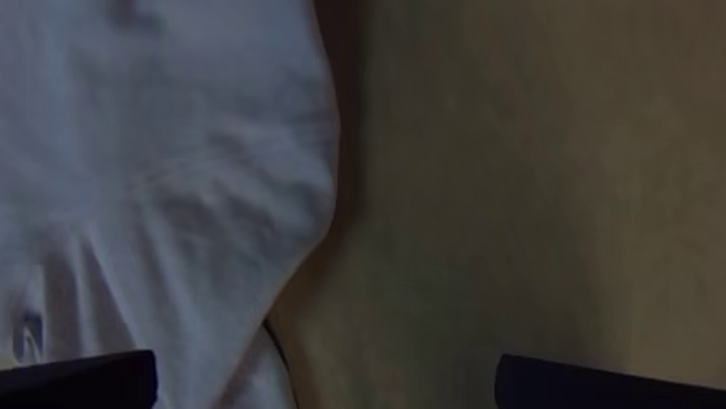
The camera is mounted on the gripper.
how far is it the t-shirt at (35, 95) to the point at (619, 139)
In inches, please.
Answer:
10.0 inches
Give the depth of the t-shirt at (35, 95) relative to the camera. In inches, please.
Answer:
9.0 inches
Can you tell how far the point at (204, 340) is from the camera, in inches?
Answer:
8.7 inches
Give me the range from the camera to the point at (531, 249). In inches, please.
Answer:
8.4 inches
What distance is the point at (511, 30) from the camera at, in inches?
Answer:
8.1 inches
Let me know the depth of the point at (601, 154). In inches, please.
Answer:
8.2 inches
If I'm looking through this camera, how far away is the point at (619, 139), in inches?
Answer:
8.1 inches
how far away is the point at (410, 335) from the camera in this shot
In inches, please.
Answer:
8.7 inches
